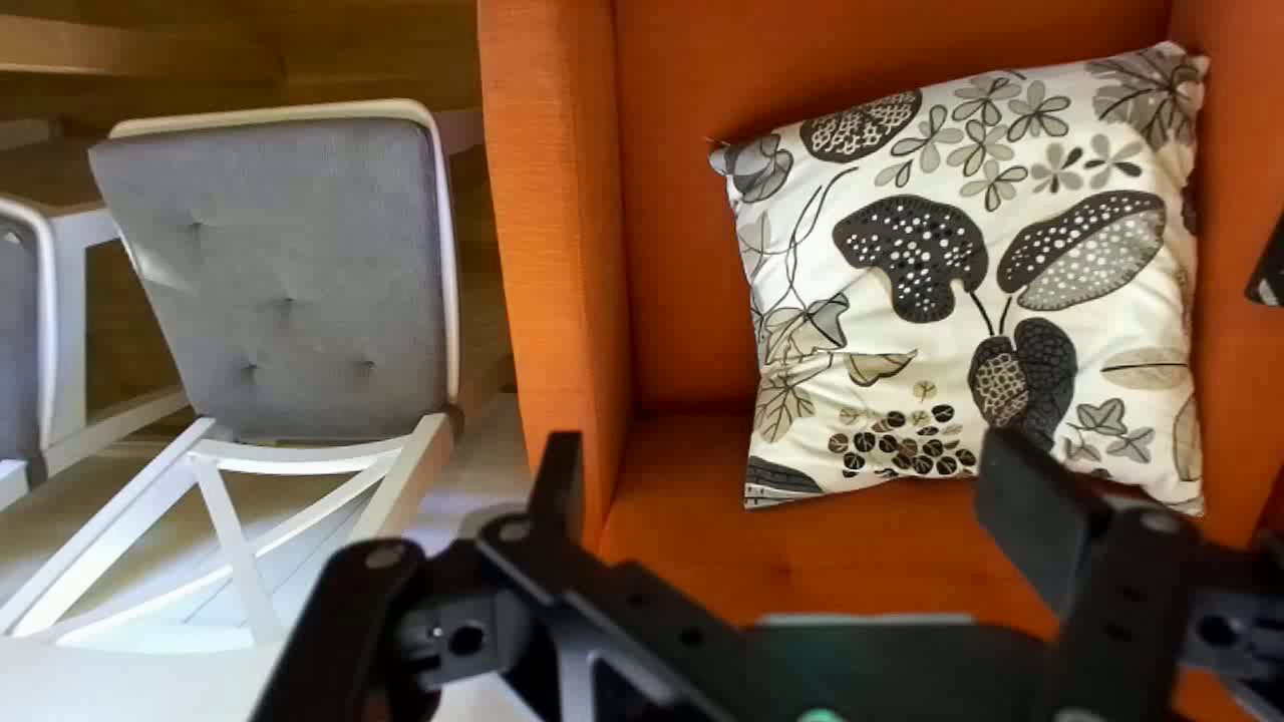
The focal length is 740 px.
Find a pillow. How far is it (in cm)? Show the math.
Position in the image: (968, 292)
Endpoints: (954, 479), (959, 80)
Apparent size = sqrt((959 - 954)^2 + (479 - 80)^2) = 399 px
Real size: about 38.1 cm
Distance = focal length * real size / apparent size = 740 * 38.1 / 399 = 70.7 cm
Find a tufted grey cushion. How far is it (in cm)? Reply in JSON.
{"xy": [292, 271], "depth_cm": 91.1}
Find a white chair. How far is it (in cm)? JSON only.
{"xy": [242, 562], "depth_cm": 80.8}
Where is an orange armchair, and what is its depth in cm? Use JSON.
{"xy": [557, 202], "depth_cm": 64.7}
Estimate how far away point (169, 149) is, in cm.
87.1
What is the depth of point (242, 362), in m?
0.966
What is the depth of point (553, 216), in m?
0.652
